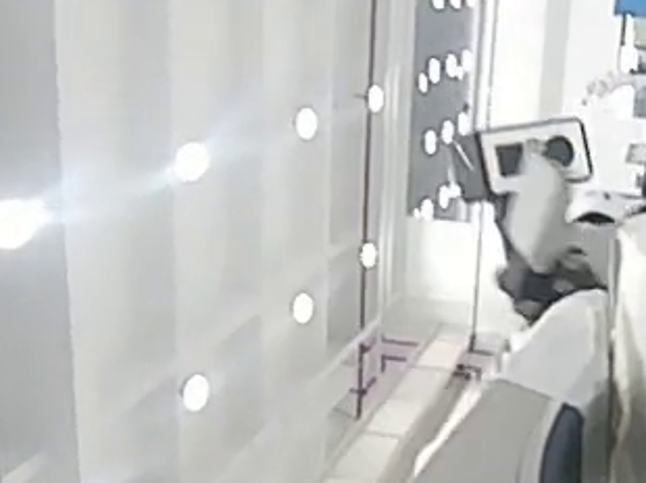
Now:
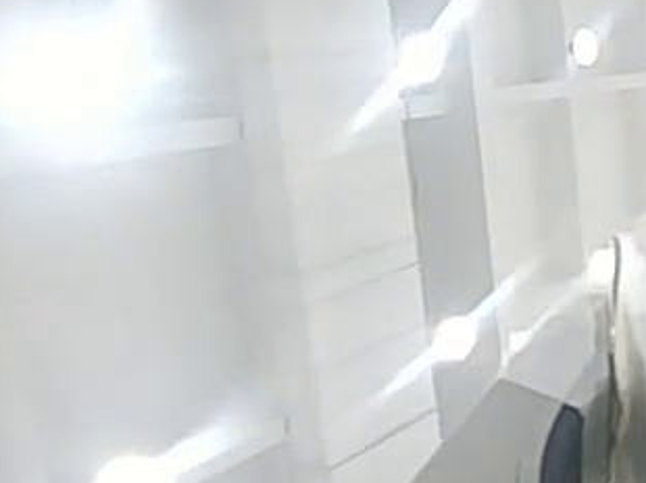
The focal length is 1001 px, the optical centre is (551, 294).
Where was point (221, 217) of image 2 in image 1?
out of view
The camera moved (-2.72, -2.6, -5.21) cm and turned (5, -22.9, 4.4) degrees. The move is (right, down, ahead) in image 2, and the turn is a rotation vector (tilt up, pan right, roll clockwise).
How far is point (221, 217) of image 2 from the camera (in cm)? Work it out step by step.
Same point in image 1: out of view, so can't triangulate
Depth by eye ≈ 396.5 cm
